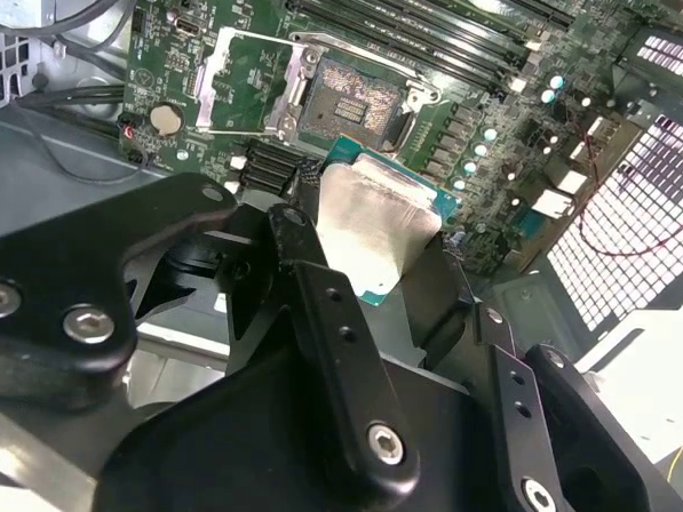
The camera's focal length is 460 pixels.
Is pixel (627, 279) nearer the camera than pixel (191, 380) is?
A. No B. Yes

B. Yes

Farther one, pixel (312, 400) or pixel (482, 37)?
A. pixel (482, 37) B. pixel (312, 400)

A. pixel (482, 37)

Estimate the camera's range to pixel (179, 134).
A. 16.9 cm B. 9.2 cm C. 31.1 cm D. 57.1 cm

C. 31.1 cm

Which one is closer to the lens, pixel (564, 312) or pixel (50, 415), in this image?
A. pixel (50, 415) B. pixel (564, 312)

A. pixel (50, 415)

